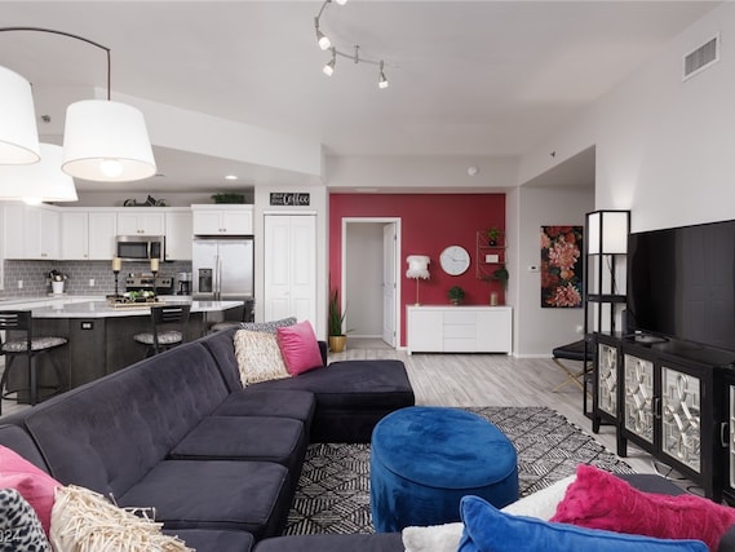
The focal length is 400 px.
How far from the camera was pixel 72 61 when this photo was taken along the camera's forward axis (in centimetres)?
308

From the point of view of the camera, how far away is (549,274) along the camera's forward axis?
5.81m

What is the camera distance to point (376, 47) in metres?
2.91

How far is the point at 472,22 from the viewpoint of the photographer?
103 inches

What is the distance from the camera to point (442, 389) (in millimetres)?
4231

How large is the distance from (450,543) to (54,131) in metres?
4.56

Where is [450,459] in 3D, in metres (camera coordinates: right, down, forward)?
(0.36, 0.79, 1.72)

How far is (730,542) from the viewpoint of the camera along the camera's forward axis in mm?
909

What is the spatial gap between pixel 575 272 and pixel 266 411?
5102mm

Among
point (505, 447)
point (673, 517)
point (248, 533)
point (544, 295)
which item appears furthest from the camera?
point (544, 295)

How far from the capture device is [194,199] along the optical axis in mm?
6458

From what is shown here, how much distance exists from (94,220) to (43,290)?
4.37 feet

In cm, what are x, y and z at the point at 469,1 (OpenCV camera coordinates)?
(62, -166, 241)

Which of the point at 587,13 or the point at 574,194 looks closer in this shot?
the point at 587,13

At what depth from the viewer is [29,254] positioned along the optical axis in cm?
556

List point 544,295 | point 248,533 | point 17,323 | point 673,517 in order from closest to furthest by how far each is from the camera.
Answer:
1. point 673,517
2. point 248,533
3. point 17,323
4. point 544,295

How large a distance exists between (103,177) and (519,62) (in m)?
3.01

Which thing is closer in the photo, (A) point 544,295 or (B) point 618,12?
(B) point 618,12

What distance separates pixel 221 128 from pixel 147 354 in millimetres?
2537

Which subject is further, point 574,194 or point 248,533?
point 574,194

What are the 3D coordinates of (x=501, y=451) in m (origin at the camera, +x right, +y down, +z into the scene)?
(0.61, 0.79, 1.80)

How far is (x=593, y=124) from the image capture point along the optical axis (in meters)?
3.82

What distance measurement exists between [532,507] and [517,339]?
5.26 meters
